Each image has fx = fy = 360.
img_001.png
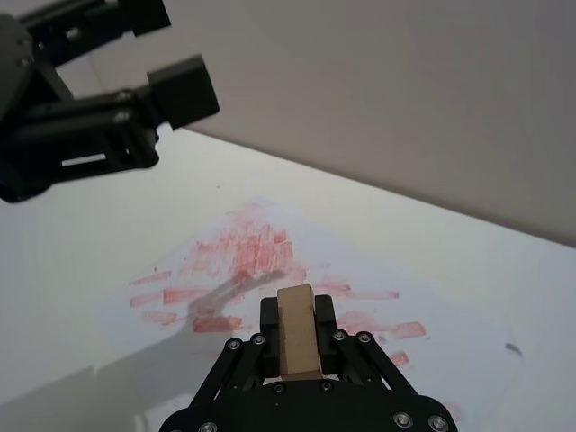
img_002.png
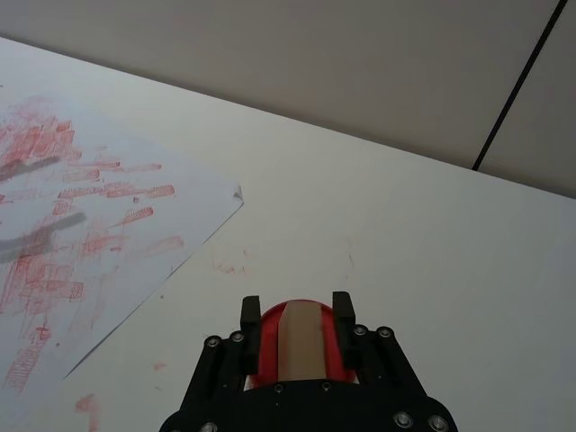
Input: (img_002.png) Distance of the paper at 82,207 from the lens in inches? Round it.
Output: 12 inches
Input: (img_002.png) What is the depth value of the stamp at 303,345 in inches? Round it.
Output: 6 inches
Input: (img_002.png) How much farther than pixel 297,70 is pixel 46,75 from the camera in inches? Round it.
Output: 3 inches
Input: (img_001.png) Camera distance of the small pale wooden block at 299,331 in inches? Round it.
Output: 6 inches
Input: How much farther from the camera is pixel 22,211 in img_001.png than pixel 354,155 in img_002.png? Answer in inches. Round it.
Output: 7 inches
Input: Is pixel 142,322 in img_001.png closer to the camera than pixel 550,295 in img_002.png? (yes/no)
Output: no
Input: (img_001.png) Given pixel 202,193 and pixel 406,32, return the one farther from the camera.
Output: pixel 202,193
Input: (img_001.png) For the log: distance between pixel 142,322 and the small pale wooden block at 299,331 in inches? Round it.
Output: 8 inches
